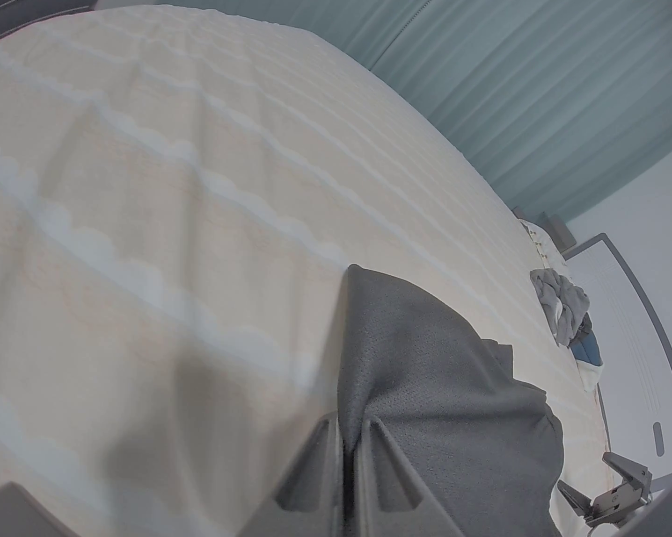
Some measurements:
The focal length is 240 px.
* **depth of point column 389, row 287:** 0.141 meters
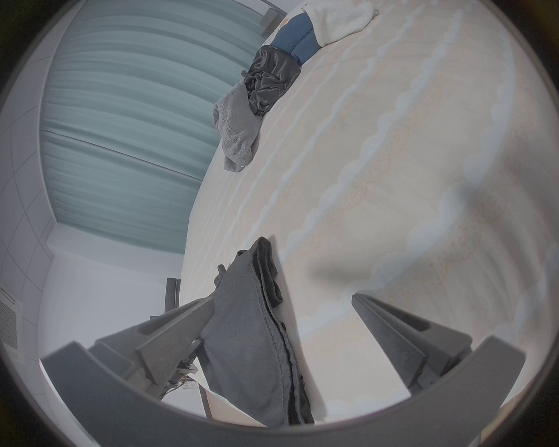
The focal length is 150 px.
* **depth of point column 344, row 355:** 0.081 meters
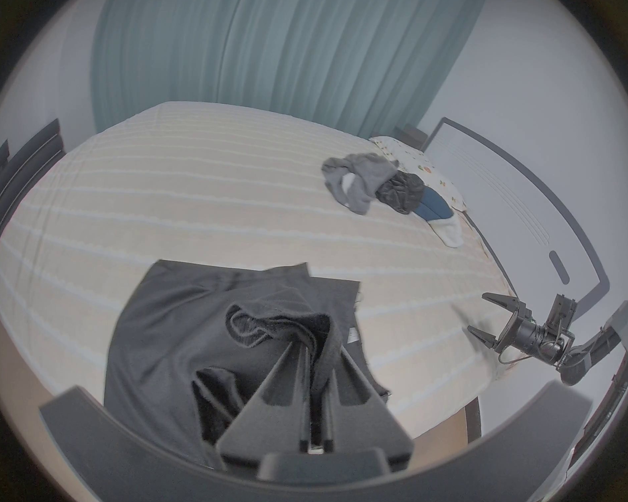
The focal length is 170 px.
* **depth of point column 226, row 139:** 0.481 meters
